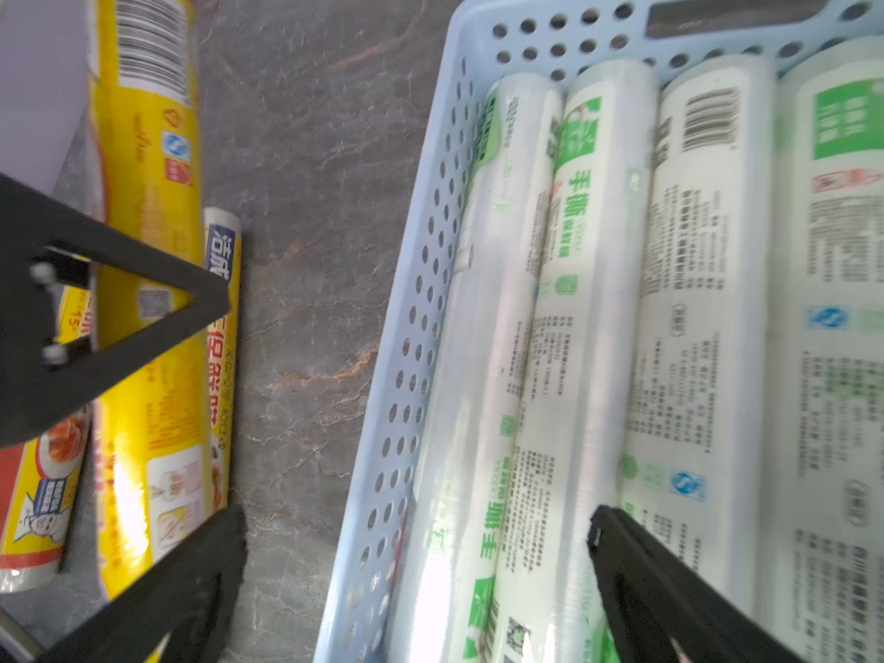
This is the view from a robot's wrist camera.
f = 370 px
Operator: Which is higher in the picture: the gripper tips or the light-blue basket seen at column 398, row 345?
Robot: The light-blue basket seen at column 398, row 345 is higher in the picture.
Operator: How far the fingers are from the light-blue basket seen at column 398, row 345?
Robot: It's 87 mm.
